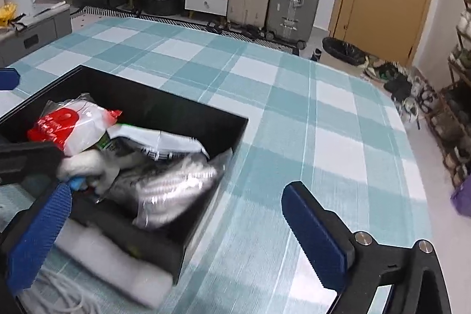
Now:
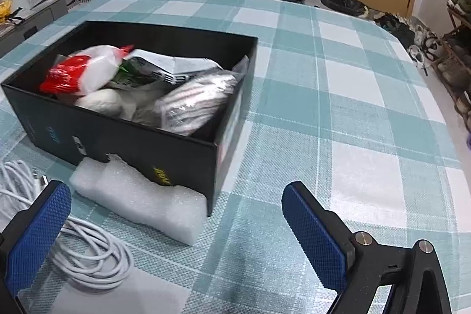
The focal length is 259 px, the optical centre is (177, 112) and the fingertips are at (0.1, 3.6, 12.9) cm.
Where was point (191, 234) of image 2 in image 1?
[156, 301]
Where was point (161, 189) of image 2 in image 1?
[132, 262]
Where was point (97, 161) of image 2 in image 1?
[75, 223]
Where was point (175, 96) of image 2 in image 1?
[154, 188]
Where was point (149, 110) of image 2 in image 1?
[130, 183]
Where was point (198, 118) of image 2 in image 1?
[173, 211]
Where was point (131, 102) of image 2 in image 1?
[114, 166]
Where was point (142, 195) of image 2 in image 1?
[114, 264]
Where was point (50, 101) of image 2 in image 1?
[35, 151]
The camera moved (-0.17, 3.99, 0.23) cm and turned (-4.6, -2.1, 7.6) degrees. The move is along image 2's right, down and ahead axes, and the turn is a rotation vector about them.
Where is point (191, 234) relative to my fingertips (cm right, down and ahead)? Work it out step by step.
In image 1: (156, 301)
Lens distortion: too large to triangulate
Depth by eye ~ 13.4 cm
Right of the camera ~ 0.8 cm
Down from the camera ~ 6.9 cm
From the fingertips = (right, down, depth) - fingertips = (0.8, 6.9, 13.4) - (0.1, 3.6, 12.9) = (0.7, 3.3, 0.5) cm
Between the fingers? no
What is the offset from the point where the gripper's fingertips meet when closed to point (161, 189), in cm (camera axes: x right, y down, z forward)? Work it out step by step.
In image 1: (132, 262)
Lens distortion: too large to triangulate
Depth by eye ~ 14.4 cm
Right of the camera ~ -0.9 cm
Down from the camera ~ 4.5 cm
From the fingertips = (right, down, depth) - fingertips = (-0.9, 4.5, 14.4) - (0.1, 3.6, 12.9) = (-1.0, 0.9, 1.5) cm
Between the fingers? maybe
